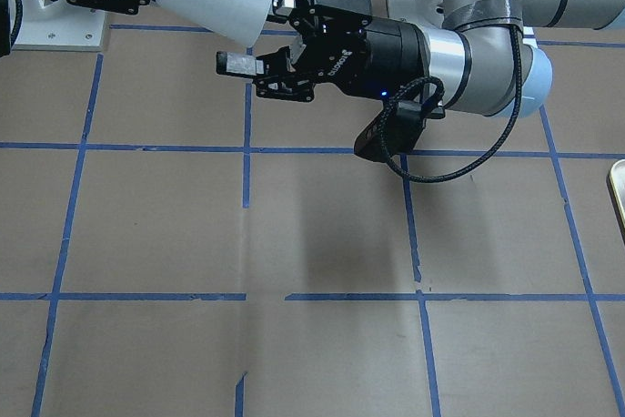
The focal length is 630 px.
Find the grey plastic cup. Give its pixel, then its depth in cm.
(233, 0), 49.3 cm
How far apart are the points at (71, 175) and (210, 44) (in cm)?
32.6
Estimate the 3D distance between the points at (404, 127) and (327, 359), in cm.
38.4
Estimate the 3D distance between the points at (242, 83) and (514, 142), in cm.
44.3
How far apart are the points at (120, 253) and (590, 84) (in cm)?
81.0
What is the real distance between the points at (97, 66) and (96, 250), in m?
0.33
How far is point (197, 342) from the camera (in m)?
0.82
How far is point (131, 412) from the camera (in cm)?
77.0
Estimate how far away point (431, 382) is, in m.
0.81
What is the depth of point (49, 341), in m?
0.81
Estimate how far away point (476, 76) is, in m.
0.60
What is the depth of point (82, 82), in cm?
102.5
